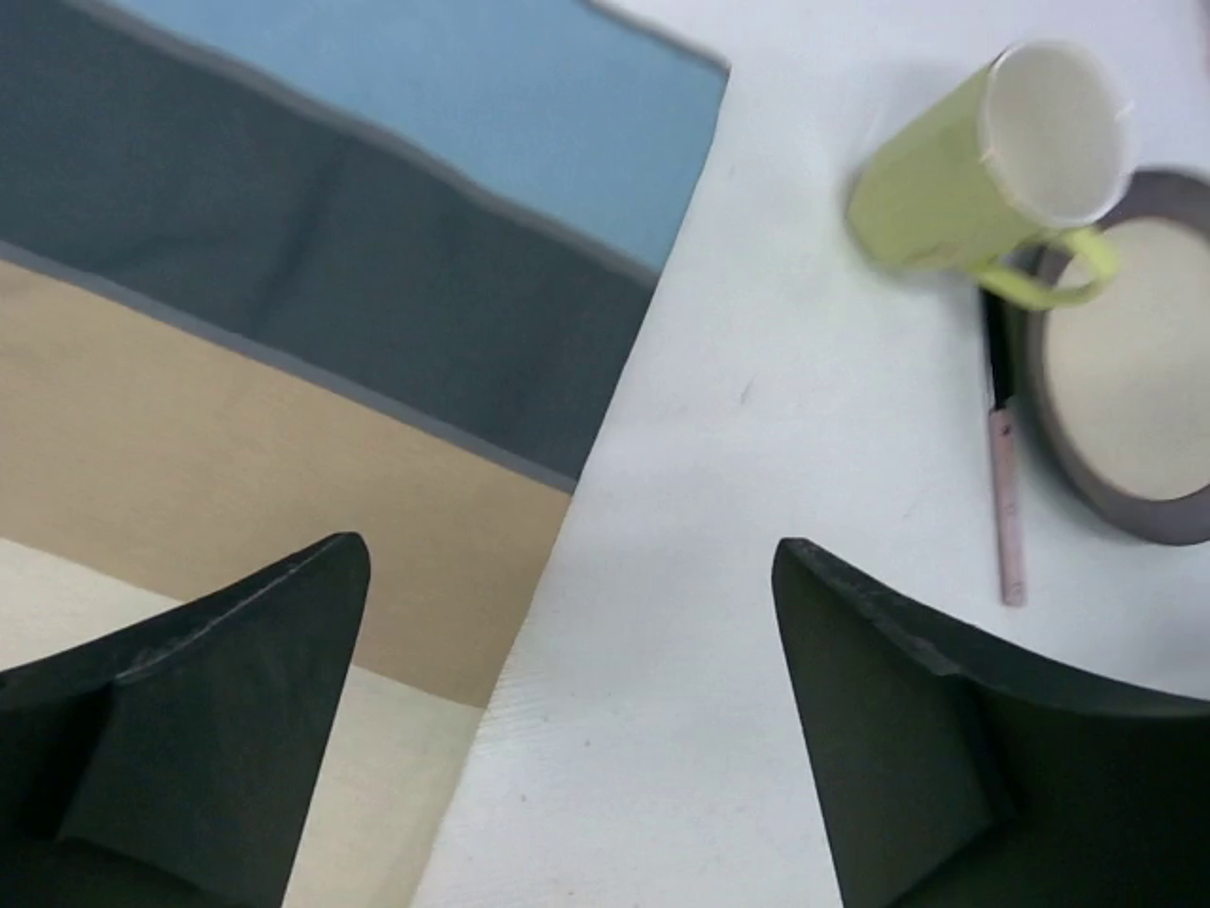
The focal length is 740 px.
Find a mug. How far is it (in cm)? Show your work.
Pixel: (1018, 161)
Endpoints: (903, 131), (1120, 198)
Apparent span = sqrt((1120 - 903)**2 + (198 - 131)**2) = 227 px
Physical span ~ 9.6 cm
Distance from the camera = focal length * physical span / apparent span = 740 * 9.6 / 227 = 31.3 cm
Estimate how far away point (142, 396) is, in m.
0.300
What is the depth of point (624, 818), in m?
0.364
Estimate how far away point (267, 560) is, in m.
0.311
